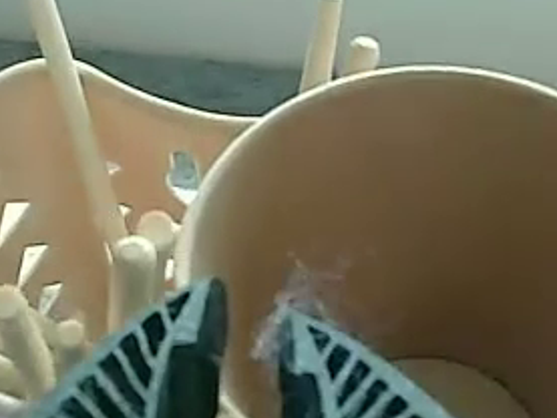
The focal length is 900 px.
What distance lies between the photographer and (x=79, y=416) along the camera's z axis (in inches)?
4.11

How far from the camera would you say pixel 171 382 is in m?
0.117

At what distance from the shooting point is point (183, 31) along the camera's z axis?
0.453 metres

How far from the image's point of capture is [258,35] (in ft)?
1.487

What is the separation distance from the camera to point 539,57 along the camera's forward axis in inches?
18.23

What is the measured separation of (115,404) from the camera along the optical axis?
105mm

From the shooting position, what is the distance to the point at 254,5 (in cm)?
47.6

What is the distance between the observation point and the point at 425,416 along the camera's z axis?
4.06 inches

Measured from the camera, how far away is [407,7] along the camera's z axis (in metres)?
0.494

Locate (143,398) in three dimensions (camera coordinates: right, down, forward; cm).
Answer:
(-1.6, 2.2, 10.7)

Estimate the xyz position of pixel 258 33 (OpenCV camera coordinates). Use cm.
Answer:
(-1.0, -8.9, 45.5)
